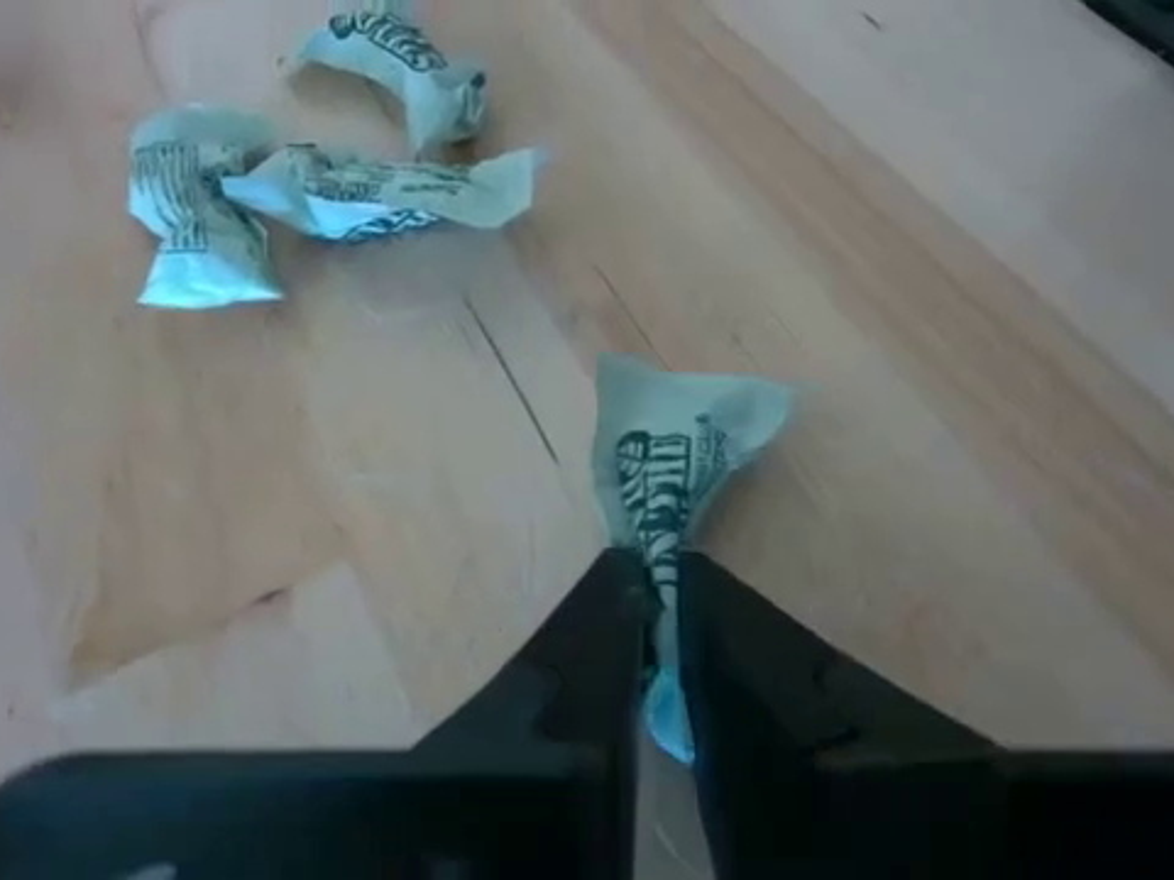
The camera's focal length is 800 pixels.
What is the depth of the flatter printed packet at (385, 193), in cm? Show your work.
Real span ~ 5.4 cm
Opposite edges: (226, 190), (531, 197)
Span in the image = sqrt((531 - 226)**2 + (197 - 190)**2) = 305 px
Distance = focal length * real span / span in the image = 800 * 5.4 / 305 = 14.2 cm
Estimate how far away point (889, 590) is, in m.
0.111
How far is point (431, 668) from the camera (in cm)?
10.9
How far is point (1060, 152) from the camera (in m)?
0.150
